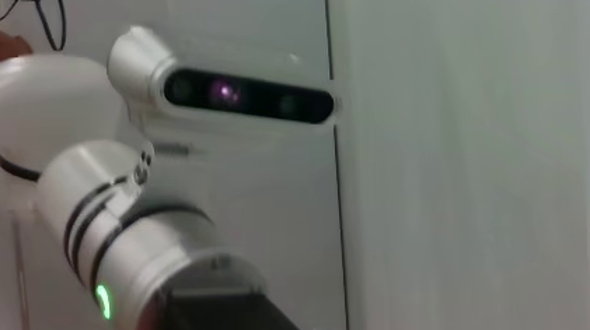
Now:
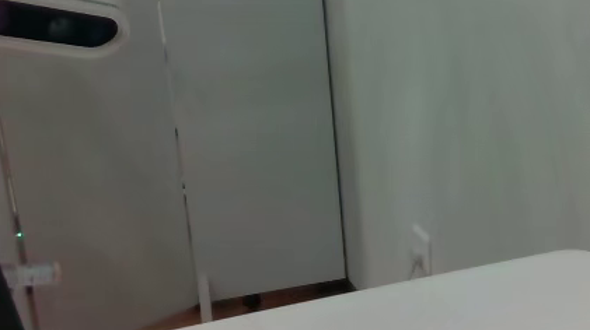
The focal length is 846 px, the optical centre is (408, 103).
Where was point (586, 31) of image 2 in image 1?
[576, 204]
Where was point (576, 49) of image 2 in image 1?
[568, 221]
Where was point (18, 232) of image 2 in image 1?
out of view
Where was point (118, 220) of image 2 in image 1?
out of view
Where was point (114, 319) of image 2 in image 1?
out of view
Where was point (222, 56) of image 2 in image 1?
[238, 218]
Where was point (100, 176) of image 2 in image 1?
out of view
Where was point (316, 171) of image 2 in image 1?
out of view
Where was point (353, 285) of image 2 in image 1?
out of view
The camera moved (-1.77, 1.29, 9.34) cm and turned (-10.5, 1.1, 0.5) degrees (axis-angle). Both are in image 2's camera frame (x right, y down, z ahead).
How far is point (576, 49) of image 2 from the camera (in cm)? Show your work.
Match in image 1: (568, 221)
Lens distortion: small
Without the rotation = (568, 221) rotated by (10.5, -1.1, -0.5) degrees = (550, 64)
Disparity in x = 550 - 576 = -26 px
Pixels from centre = 550 - 408 = 142 px
Depth = (focal length * move right - pixels from centre * move ahead) / disparity = (846 * (-1.77) - 142 * 9.34) / (-26) = (-1497.42 - 1326.28) / (-26) = -2823.7 / (-26) = 108.6 cm
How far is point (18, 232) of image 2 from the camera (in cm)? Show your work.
Match in image 1: out of view, so can't triangulate
Estimated depth: about 204.4 cm
